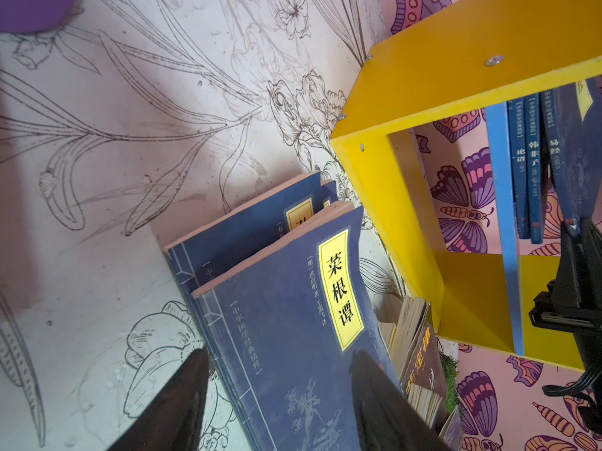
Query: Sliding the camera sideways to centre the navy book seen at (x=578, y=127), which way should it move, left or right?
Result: Right
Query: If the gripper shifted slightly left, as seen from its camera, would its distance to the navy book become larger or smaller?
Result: Larger
